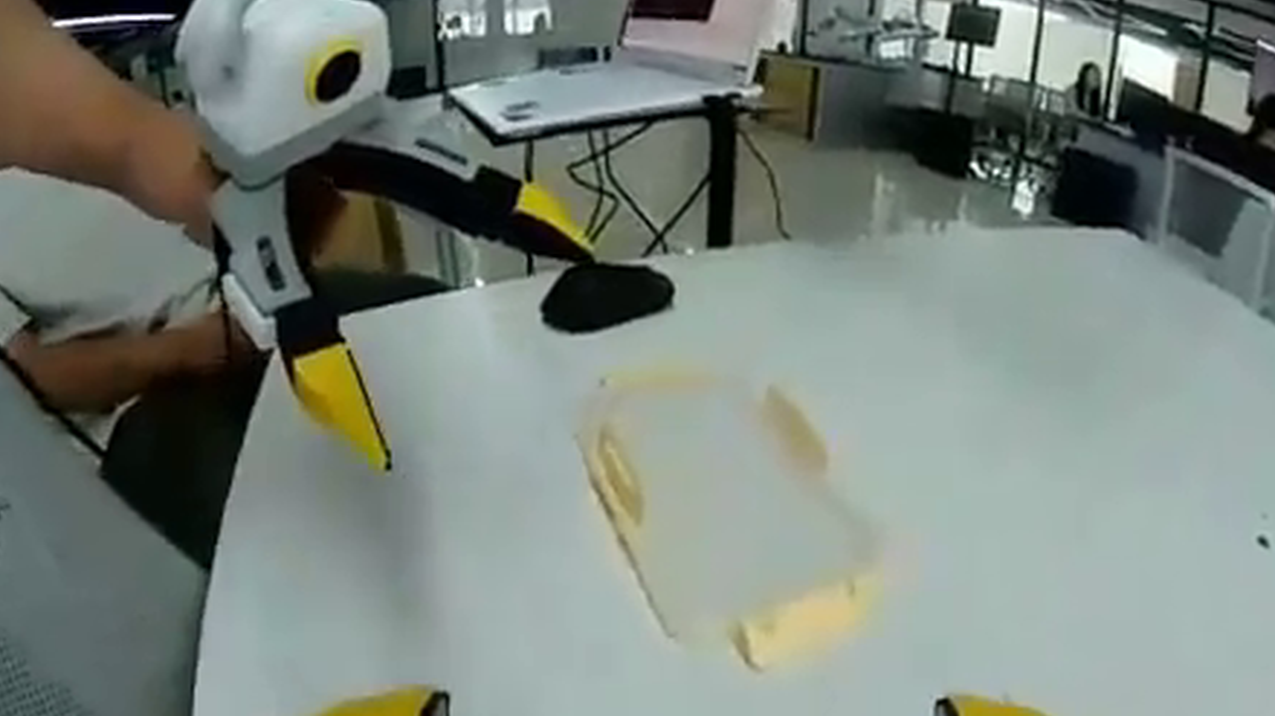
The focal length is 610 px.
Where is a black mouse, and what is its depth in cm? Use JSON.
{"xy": [595, 294], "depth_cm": 44.5}
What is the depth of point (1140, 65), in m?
3.282
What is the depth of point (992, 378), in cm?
40.6
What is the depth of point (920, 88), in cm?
424.9
